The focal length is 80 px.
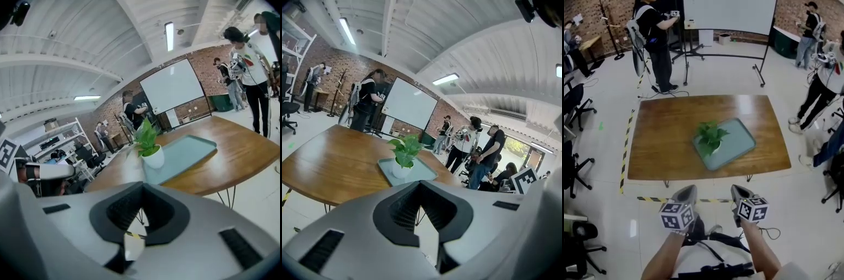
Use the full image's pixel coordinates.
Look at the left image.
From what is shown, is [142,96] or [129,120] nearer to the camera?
[129,120]

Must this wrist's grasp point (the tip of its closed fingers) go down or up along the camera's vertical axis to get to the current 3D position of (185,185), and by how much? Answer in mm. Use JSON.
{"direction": "down", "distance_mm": 98}

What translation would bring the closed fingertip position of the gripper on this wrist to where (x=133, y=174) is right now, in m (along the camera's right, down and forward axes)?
(-0.029, 0.132, 0.313)

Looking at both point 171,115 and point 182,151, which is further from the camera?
point 171,115

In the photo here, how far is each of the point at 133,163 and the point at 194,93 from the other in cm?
185.4

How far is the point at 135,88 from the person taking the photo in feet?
10.237

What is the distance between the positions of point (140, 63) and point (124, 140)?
357.1 cm

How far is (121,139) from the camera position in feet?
13.745

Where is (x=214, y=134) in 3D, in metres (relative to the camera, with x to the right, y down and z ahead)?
(0.410, -0.031, 0.361)

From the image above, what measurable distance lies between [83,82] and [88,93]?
2.935 feet

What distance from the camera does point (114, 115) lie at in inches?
147.12

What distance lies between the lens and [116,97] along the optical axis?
3.478 metres

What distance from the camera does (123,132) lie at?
4.016 m

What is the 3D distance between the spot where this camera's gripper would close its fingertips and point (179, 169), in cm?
26.9

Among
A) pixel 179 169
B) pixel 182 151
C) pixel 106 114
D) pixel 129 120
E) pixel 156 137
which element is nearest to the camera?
pixel 179 169

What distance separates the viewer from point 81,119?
4.478 meters

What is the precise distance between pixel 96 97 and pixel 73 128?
1.555m

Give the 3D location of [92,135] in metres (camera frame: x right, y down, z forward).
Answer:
(-2.958, -0.284, 4.722)

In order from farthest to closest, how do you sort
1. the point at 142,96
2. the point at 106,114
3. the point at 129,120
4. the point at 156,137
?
1. the point at 106,114
2. the point at 142,96
3. the point at 129,120
4. the point at 156,137

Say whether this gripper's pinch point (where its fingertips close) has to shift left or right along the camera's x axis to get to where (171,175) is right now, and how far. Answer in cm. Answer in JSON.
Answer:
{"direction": "right", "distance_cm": 13.1}

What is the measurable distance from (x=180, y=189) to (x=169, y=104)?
5.882 feet

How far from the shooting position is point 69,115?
9.594 ft

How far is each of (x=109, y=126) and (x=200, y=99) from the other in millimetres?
4311

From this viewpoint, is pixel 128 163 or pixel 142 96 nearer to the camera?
pixel 128 163

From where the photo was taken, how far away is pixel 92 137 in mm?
4769

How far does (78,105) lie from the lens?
3.140 m

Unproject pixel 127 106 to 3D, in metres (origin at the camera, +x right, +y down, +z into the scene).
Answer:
(-0.236, -0.629, 1.501)
